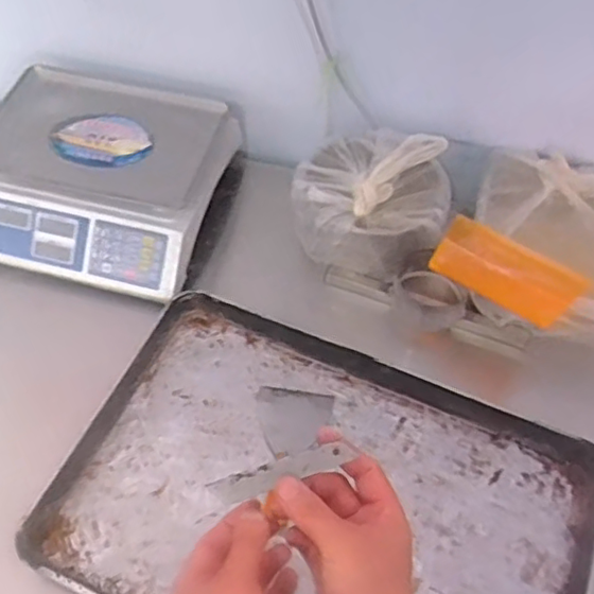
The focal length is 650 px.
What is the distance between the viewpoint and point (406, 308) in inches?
36.70

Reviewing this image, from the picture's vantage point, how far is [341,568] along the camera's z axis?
1.279 ft

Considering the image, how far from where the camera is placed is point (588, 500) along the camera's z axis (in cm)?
77.6

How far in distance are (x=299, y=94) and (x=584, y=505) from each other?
876 mm

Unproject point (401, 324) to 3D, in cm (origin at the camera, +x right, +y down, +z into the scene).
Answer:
(15.2, 4.0, 94.7)

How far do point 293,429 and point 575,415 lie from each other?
404 millimetres

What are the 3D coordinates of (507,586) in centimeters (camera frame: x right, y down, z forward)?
(24.2, 33.2, 71.8)

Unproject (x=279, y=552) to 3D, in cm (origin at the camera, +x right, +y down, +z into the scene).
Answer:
(-1.2, 17.5, 43.0)

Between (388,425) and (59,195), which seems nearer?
(388,425)

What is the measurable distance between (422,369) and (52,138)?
63.9cm

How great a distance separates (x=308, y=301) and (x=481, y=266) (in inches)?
11.39

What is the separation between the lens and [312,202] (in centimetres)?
88.0

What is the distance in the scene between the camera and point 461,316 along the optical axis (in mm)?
927

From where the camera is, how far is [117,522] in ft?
2.46

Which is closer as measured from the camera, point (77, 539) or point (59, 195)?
point (77, 539)

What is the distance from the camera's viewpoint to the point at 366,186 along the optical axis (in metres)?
0.91

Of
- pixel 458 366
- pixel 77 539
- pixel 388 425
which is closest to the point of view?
pixel 77 539

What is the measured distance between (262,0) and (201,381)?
0.70m

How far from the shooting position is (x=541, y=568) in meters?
0.73

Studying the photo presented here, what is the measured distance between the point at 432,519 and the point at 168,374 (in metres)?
0.39

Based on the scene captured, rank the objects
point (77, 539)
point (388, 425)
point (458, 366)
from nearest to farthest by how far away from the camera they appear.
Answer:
point (77, 539), point (388, 425), point (458, 366)

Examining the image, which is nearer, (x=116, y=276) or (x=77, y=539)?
(x=77, y=539)

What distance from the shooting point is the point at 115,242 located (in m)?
0.91
